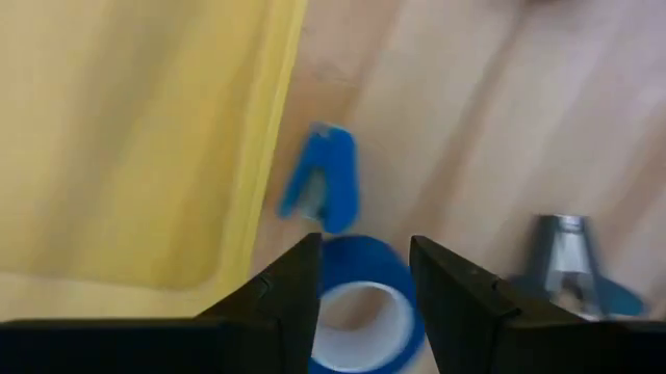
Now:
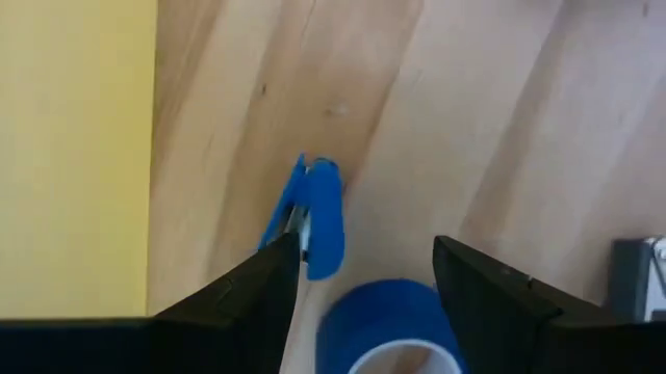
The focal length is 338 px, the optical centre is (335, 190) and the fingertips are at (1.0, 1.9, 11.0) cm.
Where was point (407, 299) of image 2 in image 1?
[370, 251]
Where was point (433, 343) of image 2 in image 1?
[390, 287]
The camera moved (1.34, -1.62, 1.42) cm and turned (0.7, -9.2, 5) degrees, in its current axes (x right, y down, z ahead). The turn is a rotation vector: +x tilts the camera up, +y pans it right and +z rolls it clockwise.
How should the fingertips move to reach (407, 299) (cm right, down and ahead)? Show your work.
In image 1: (370, 251)
Lens distortion: small
With the camera's turn undone = (370, 251) rotated by (-0.7, 9.2, -5) degrees = (432, 251)
Parallax in y = 251 - 299 = -48 px
Pixels from centre = 251 - 190 = 61 px
Depth = (focal length · move down - pixels from centre · move ahead) / parallax = (338 · (-1.62) - 61 · 1.42) / (-48) = (-547.56 - 86.62) / (-48) = -634.18 / (-48) = 13.2 cm
Right of the camera = (x - centre x) · depth / focal length = (407 - 335) · 13.2 / 338 = 2.8 cm
Down from the camera = (y - centre y) · depth / focal length = (299 - 190) · 13.2 / 338 = 4.3 cm
Offset = (right, down, depth) - fingertips = (2.8, 4.3, 13.2) - (1.0, 1.9, 11.0) = (1.8, 2.4, 2.2) cm
Is that point where the fingertips would close? no
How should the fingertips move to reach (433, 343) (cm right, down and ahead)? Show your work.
In image 1: (390, 287)
Lens distortion: small
With the camera's turn undone = (390, 287) rotated by (-0.7, 9.2, -5) degrees = (457, 288)
Parallax in y = 288 - 343 = -55 px
Pixels from centre = 288 - 190 = 98 px
Depth = (focal length · move down - pixels from centre · move ahead) / parallax = (338 · (-1.62) - 98 · 1.42) / (-55) = (-547.56 - 139.16) / (-55) = -686.72 / (-55) = 12.5 cm
Right of the camera = (x - centre x) · depth / focal length = (433 - 335) · 12.5 / 338 = 3.6 cm
Down from the camera = (y - centre y) · depth / focal length = (343 - 190) · 12.5 / 338 = 5.7 cm
Offset = (right, down, depth) - fingertips = (3.6, 5.7, 12.5) - (1.0, 1.9, 11.0) = (2.6, 3.8, 1.5) cm
Is that point where the fingertips would close? no
